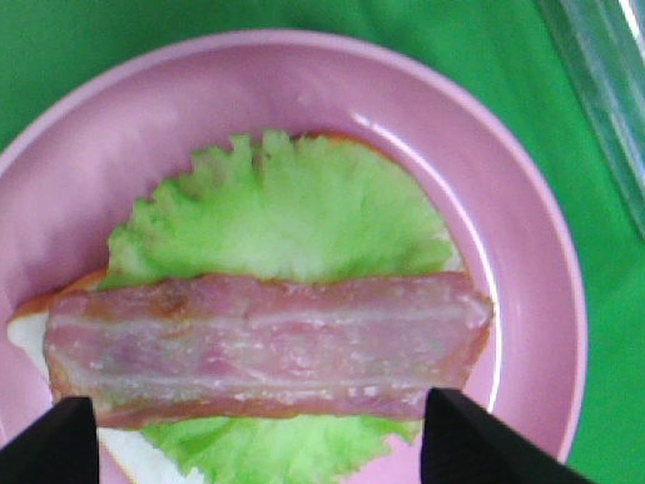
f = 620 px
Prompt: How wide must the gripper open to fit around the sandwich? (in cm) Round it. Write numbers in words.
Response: thirteen centimetres

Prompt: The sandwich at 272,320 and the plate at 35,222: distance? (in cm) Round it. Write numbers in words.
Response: eight centimetres

